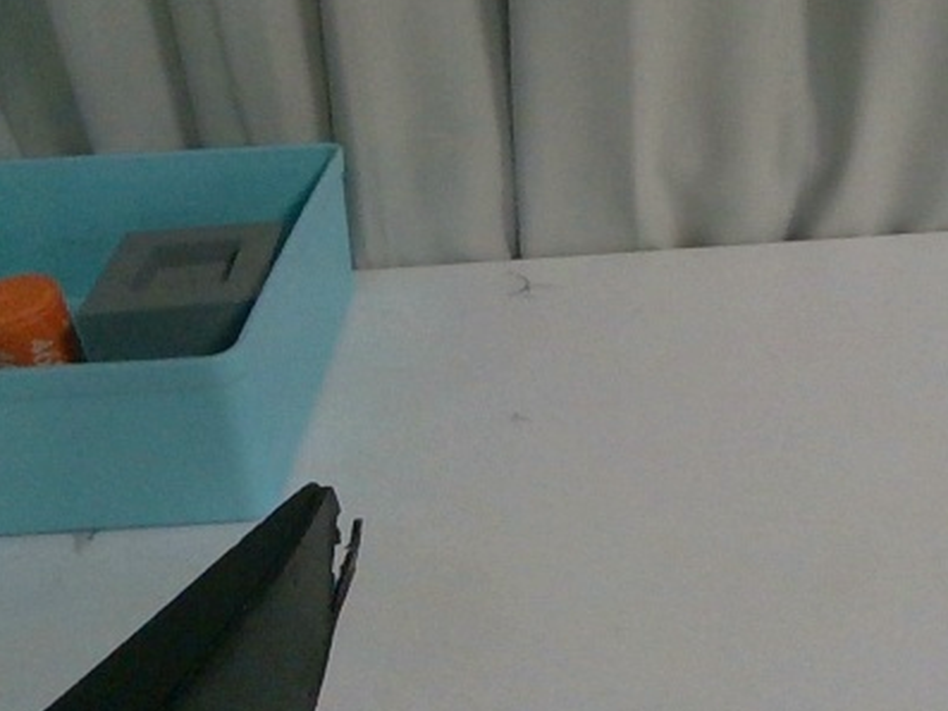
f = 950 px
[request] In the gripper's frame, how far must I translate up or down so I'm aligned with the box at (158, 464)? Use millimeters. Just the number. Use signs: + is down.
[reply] 221
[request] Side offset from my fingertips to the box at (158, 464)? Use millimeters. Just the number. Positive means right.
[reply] -215
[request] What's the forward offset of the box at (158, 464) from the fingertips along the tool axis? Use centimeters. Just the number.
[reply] 25.6
